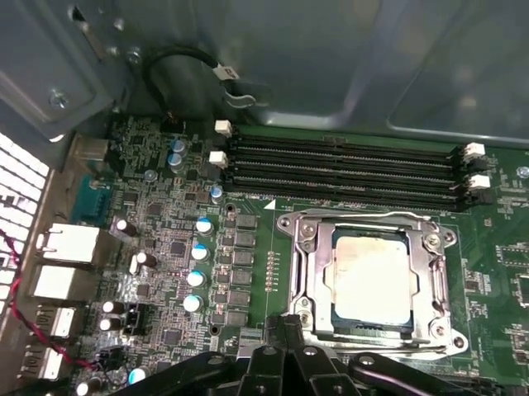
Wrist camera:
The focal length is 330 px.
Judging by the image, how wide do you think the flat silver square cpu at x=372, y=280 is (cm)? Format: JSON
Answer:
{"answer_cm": 4.5}
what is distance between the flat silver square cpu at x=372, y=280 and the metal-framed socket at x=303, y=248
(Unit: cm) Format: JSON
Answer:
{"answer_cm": 3.9}
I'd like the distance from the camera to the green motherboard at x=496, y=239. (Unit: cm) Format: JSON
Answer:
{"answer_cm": 18.9}
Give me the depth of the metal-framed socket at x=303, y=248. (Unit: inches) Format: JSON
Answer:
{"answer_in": 7.1}
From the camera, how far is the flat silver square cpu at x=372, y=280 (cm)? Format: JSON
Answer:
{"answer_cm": 17.2}
